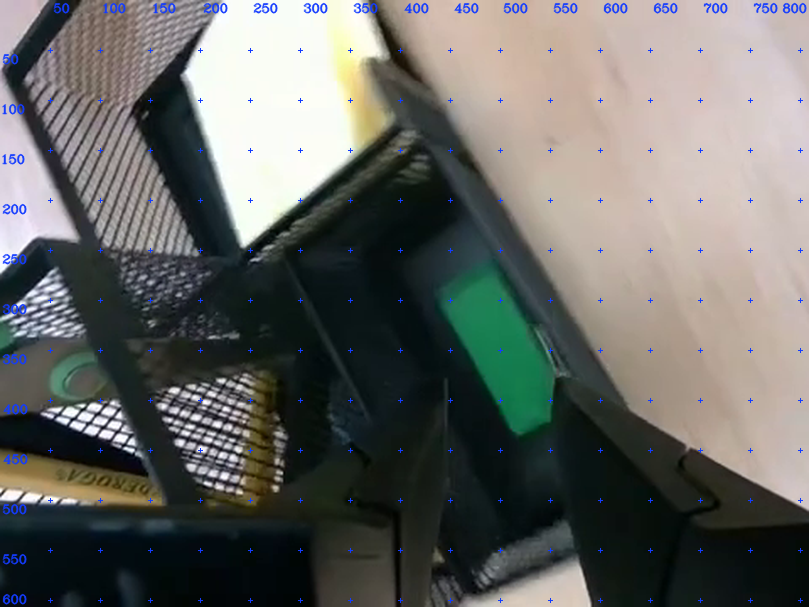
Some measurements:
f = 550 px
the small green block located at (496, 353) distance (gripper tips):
2 in
